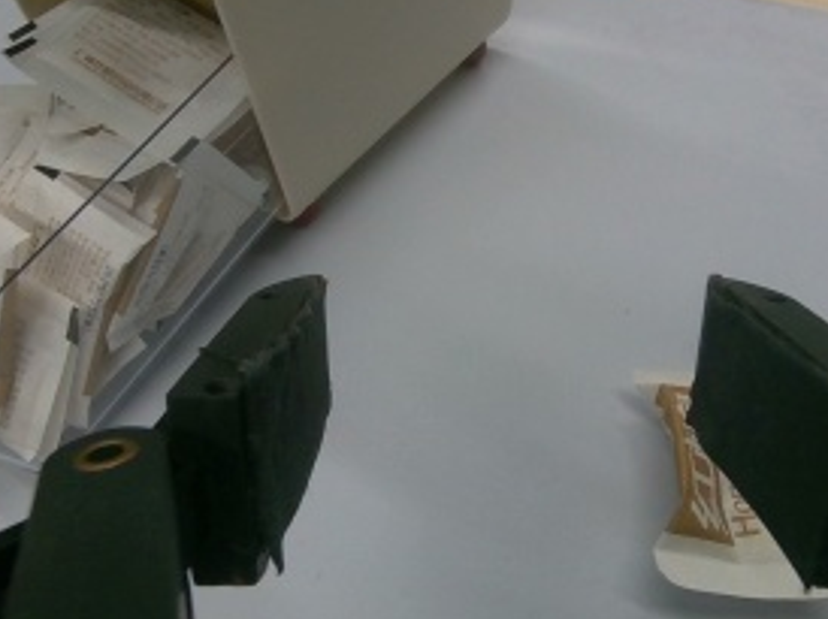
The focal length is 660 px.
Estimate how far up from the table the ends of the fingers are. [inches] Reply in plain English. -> The tips are 3.5 inches up.
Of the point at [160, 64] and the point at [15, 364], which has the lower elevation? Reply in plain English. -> The point at [15, 364] is lower.
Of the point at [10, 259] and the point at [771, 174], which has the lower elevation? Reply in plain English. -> The point at [771, 174] is lower.
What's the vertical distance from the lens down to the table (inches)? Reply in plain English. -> It's 7.1 inches up.
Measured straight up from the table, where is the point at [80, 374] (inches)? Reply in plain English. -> Its height is 1.0 inches.
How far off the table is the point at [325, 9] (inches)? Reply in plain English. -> Its height is 3.1 inches.
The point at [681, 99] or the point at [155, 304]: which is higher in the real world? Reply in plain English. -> The point at [155, 304] is higher.
